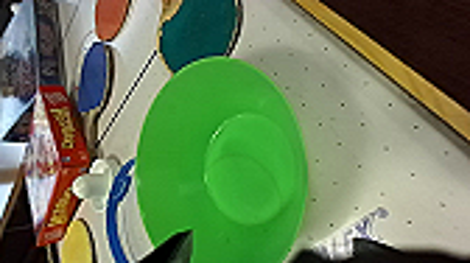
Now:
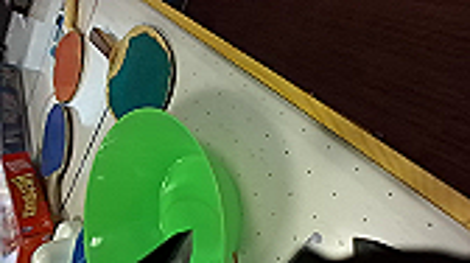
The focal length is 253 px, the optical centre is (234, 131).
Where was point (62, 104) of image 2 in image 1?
[104, 43]
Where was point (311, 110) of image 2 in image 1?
[410, 85]
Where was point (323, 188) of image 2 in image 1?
[400, 167]
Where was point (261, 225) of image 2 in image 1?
[318, 191]
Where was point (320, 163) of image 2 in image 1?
[401, 142]
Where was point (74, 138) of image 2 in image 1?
[114, 79]
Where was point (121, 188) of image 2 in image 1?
[174, 135]
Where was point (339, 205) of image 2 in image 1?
[416, 186]
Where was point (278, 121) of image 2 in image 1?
[359, 92]
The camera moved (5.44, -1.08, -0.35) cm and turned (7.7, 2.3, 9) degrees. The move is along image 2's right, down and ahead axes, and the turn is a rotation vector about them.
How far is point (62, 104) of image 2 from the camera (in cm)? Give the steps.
Match in image 1: (104, 43)
Lens distortion: small
With the camera's turn undone = (104, 43) rotated by (-7.7, -2.3, -9) degrees = (86, 100)
Parallax in x = 86 − 62 = 24 px
Pixels from centre = 86 − 234 = -148 px
Depth = (focal length × move right − pixels from centre × move ahead) / parallax = (253 × 5.44 − (-148) × (-0.35)) / 24 = (1376.32 − 51.8) / 24 = 1324.52 / 24 = 55.2 cm
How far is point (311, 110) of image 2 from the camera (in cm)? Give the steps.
Match in image 1: (410, 85)
Lens distortion: small
With the camera's turn undone = (410, 85) rotated by (-7.7, -2.3, -9) degrees = (386, 95)
Parallax in x = 386 − 311 = 75 px
Pixels from centre = 386 − 234 = 152 px
Depth = (focal length × move right − pixels from centre × move ahead) / parallax = (253 × 5.44 − 152 × (-0.35)) / 75 = (1376.32 − (-53.2)) / 75 = 1429.52 / 75 = 19.1 cm
